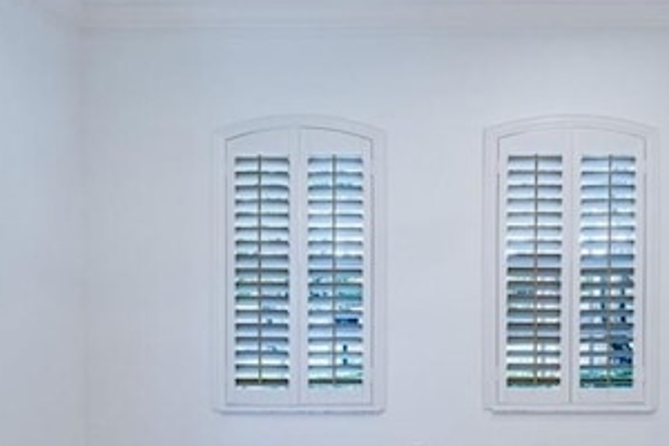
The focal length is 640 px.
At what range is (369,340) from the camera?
347 cm

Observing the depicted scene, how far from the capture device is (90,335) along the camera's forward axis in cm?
376

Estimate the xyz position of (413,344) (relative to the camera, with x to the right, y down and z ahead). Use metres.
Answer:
(0.45, 0.67, 3.44)

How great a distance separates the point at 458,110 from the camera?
3.46 meters

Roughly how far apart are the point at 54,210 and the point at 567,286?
8.83 feet

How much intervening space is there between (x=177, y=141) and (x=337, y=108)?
2.94 feet

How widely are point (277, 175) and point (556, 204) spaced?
1526mm

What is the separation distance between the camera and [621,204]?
325cm

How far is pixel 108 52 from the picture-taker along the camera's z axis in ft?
12.5

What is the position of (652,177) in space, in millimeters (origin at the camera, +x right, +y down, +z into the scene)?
(1721, -250, 3224)

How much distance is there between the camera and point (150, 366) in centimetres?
370

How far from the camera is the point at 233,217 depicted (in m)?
3.65

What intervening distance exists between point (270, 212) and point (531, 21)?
1756mm

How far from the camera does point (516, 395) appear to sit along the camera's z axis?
3.31m

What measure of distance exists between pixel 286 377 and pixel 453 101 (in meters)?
1.77

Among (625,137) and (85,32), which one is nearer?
(625,137)

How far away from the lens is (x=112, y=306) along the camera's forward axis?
12.3 feet

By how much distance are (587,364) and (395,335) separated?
106 centimetres

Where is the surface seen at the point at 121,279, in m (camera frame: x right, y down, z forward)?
(-1.13, 0.32, 3.76)
